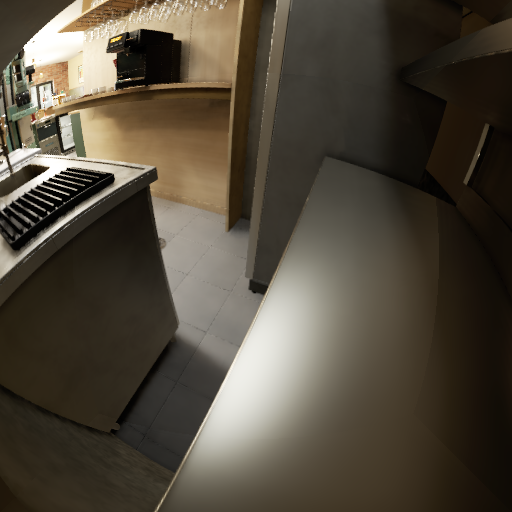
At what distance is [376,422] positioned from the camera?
155mm

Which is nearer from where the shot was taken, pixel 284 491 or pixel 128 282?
pixel 284 491

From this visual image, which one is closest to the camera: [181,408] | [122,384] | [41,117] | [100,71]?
[122,384]

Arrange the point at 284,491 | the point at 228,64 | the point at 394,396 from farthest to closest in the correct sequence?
the point at 228,64 → the point at 394,396 → the point at 284,491

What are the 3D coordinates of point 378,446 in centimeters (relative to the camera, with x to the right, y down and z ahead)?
(10.9, 16.9, 13.7)

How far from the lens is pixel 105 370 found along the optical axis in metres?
0.561

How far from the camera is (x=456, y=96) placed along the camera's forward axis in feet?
1.077

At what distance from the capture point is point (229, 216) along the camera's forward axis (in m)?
1.680

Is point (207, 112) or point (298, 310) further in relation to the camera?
point (207, 112)

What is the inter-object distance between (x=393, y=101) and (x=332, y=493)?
88.7 cm

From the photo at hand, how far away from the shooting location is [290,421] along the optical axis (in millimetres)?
159

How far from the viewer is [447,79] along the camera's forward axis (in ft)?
0.821

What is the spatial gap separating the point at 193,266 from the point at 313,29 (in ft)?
4.577

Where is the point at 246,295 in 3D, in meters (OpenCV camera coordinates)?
(-0.055, 0.229, 1.339)

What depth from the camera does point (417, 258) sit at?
348 mm

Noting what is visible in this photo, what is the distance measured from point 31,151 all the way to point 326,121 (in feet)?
4.882

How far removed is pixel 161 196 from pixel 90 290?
180.6 cm

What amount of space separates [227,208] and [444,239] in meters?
1.389

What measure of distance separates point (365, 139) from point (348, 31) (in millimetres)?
382

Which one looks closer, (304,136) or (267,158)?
(304,136)

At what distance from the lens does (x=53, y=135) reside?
2665mm

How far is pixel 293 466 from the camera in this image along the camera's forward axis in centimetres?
12.9

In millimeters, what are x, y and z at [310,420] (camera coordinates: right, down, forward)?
(46, 140, 160)
